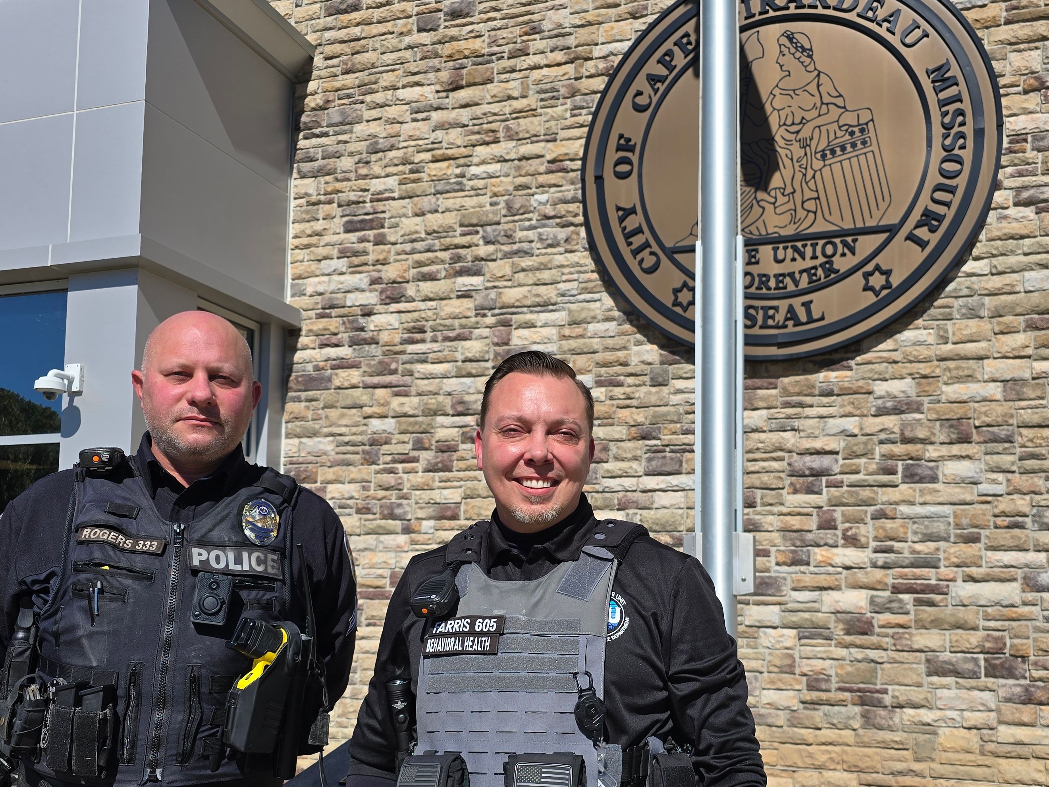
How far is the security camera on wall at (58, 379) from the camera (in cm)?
635.5
